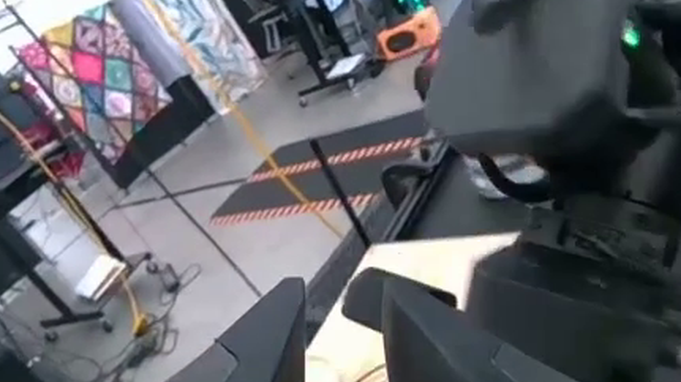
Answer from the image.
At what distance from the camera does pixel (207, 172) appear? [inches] Roughly 178.2 in
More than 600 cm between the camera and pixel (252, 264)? No
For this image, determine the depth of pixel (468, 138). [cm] Roughly 18.1 cm
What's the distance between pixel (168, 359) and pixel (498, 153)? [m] Roughly 2.357 m
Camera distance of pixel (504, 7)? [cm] Roughly 17.0 cm
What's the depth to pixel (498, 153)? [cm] Roughly 18.4 cm
